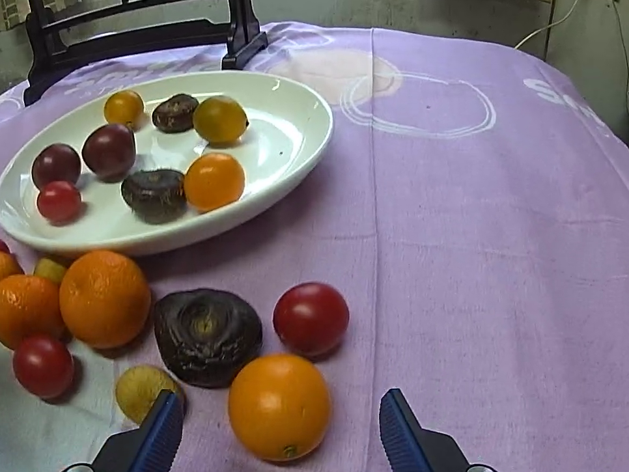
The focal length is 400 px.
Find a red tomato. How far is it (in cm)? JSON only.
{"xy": [310, 317], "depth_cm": 16.2}
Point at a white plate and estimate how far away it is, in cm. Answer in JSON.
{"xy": [285, 138], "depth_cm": 29.2}
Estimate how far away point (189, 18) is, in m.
0.976
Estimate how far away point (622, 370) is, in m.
0.146
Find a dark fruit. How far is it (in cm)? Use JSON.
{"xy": [209, 332], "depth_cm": 16.3}
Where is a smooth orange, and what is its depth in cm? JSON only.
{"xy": [278, 396], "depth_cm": 13.2}
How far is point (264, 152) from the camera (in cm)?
28.3
